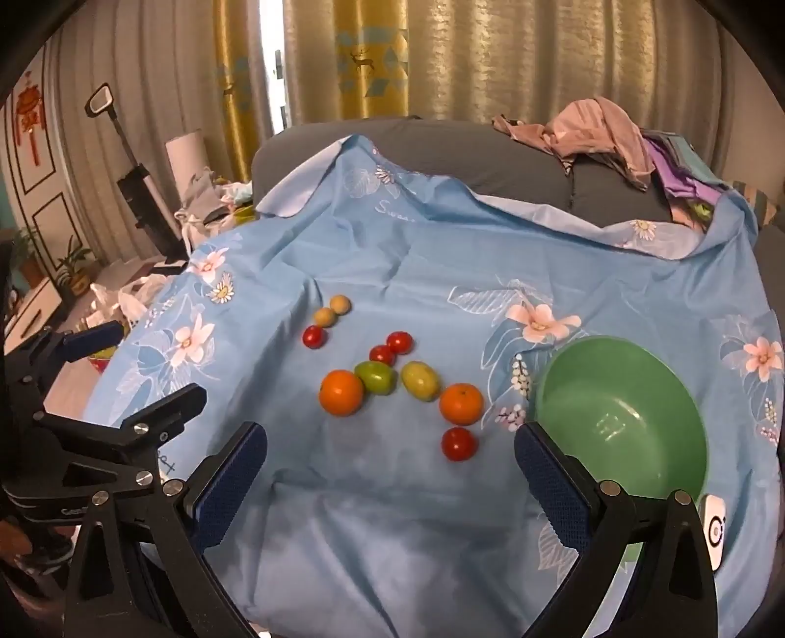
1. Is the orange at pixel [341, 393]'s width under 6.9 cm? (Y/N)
Y
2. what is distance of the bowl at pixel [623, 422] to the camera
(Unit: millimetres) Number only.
258
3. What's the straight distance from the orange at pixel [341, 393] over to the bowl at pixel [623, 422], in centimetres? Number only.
31.3
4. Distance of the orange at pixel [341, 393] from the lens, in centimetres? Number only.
27.6
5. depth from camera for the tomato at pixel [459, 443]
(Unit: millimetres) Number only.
248
